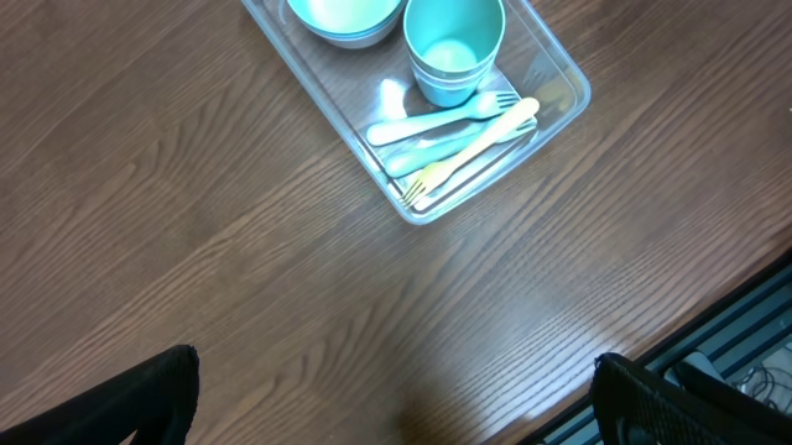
The small teal cup located at (454, 29) — left of the gripper or not?

no

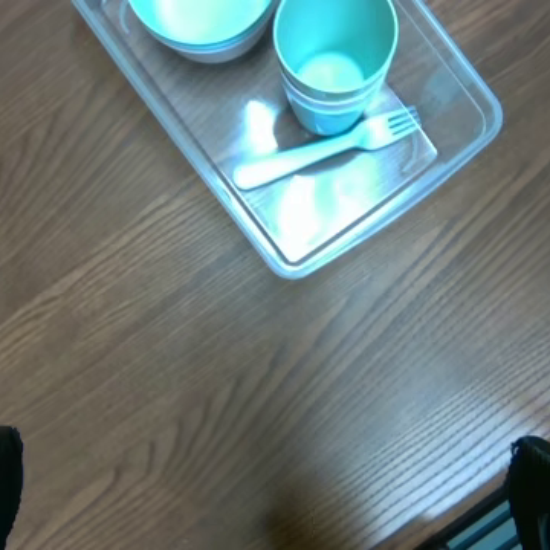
The small teal cup located at (335, 35) — left of the gripper or not?

no

